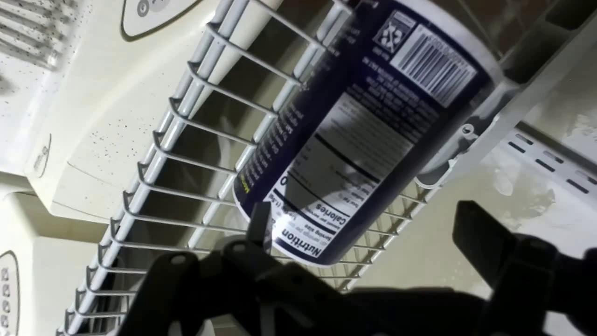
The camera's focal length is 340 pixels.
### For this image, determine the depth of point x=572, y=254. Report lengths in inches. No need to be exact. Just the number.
12

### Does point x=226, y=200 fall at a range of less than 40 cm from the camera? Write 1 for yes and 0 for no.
1

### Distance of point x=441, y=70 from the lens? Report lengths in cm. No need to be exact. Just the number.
15

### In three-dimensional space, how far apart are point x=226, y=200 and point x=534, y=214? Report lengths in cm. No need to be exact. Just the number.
29

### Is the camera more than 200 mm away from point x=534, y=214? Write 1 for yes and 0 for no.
1

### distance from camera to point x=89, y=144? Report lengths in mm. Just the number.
418

